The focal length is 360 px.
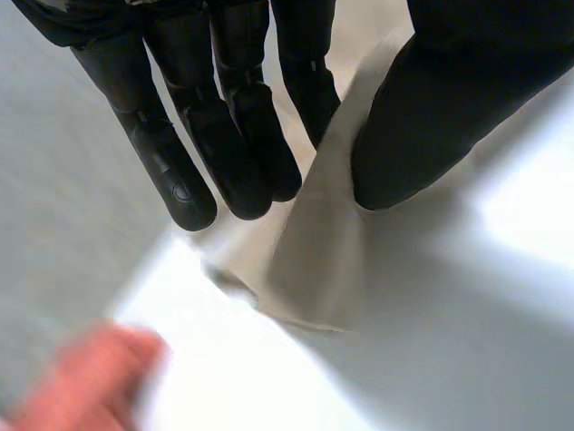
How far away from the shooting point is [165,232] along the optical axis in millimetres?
603

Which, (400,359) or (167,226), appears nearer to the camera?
(400,359)

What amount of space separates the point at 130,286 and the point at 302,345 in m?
0.462

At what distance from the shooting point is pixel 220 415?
0.748 ft

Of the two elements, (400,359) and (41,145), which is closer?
(400,359)

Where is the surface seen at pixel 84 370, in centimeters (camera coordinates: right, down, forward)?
(-18.6, 14.3, 32.4)

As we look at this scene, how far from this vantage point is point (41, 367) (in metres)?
0.543

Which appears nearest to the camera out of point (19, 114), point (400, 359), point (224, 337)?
point (400, 359)

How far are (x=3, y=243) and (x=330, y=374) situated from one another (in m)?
0.534

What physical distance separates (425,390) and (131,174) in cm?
53.9

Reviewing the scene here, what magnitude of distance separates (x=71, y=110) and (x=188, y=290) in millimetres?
338

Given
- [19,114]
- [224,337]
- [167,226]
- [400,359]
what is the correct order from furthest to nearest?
[167,226], [19,114], [224,337], [400,359]

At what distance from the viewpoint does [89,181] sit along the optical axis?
21.35 inches

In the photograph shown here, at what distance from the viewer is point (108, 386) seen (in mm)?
282

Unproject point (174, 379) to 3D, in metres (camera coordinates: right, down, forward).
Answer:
(-0.095, 0.138, 0.297)

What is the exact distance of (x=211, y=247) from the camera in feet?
1.399

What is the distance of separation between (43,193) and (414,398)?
1.844 feet

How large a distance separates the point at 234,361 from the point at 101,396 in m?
0.116

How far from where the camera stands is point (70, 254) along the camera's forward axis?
543 millimetres

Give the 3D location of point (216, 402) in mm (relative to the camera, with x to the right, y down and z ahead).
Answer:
(-48, 127, 239)

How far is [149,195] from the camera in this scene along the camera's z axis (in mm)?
584

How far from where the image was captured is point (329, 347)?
19.6 centimetres

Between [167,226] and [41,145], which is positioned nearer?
[41,145]
